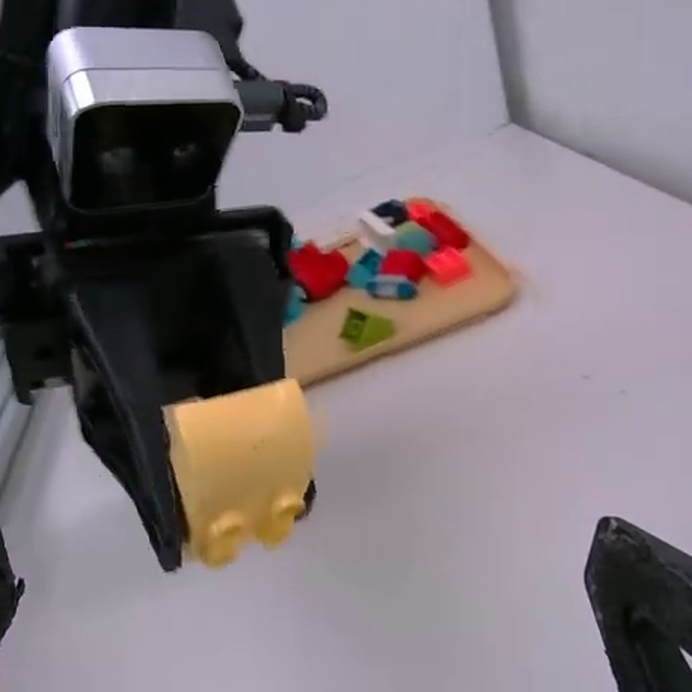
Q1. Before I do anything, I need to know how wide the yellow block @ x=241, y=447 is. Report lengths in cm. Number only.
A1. 3.3

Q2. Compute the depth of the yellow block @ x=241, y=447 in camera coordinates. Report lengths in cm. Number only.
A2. 13.7

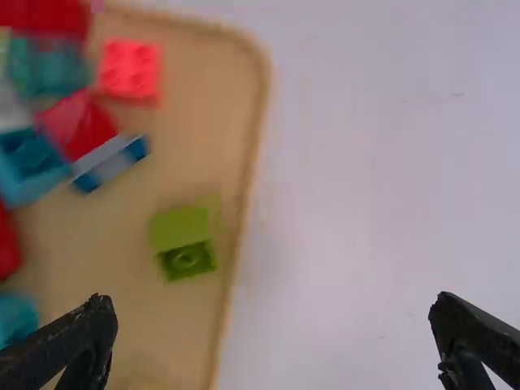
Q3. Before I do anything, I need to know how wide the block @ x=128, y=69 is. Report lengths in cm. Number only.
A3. 3.3

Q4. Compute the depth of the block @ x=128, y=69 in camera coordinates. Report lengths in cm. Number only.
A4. 18.8

